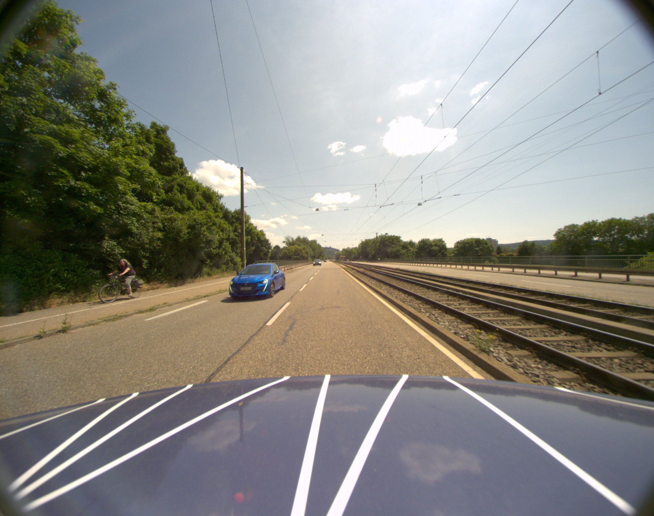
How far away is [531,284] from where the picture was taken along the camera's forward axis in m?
13.8

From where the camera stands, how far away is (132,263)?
12.3m

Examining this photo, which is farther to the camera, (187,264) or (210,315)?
(187,264)

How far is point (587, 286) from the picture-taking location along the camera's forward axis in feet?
41.8

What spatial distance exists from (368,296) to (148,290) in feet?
37.0

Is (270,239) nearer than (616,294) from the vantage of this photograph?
No

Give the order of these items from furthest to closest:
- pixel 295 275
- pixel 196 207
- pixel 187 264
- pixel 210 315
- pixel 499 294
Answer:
pixel 295 275 > pixel 196 207 > pixel 187 264 > pixel 499 294 > pixel 210 315

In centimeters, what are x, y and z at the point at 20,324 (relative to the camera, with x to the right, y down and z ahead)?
(-857, 178, 639)

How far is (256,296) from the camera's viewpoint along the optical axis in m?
8.95

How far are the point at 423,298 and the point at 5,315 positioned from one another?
13.6m

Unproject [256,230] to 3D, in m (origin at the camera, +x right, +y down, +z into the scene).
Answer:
(-12.04, -5.11, 38.63)

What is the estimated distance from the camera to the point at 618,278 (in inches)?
572

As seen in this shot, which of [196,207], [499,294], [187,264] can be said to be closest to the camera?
[499,294]

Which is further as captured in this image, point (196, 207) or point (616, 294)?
point (196, 207)

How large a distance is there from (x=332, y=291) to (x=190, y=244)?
1050cm

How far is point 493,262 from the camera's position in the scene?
2808cm

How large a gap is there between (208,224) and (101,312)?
29.9 ft

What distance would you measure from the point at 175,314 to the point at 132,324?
3.82 feet

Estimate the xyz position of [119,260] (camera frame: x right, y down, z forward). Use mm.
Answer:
(-9379, -7, 10304)

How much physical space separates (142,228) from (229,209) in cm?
1392

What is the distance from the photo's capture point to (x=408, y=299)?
8.61 metres

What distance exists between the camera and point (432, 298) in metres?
8.97

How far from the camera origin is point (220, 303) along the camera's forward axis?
366 inches
